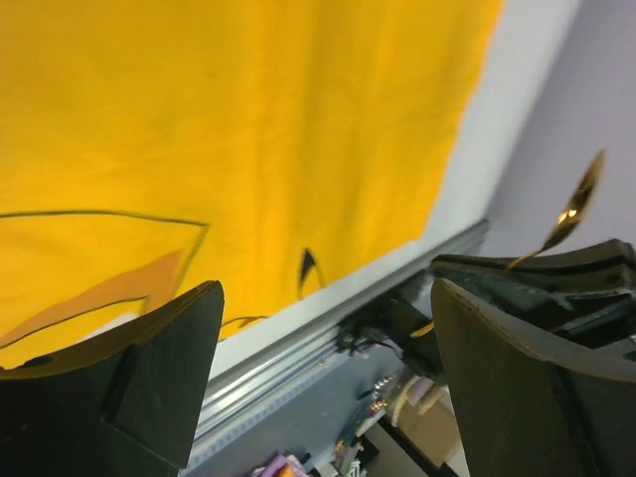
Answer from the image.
| approach-axis distance from the gripper tips to the yellow cloth at [189, 143] | 0.110 meters |
| the yellow cloth at [189, 143] left/right of gripper | left |
